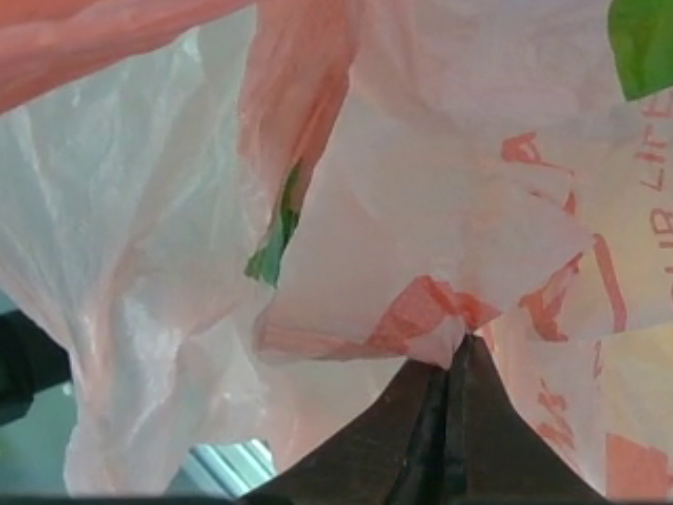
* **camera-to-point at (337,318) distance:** 14.1 cm
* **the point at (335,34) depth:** 14.2 cm
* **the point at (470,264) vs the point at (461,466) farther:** The point at (470,264)
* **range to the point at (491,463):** 8.6 cm
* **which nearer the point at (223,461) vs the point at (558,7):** The point at (558,7)
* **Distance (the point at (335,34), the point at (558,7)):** 3.8 cm
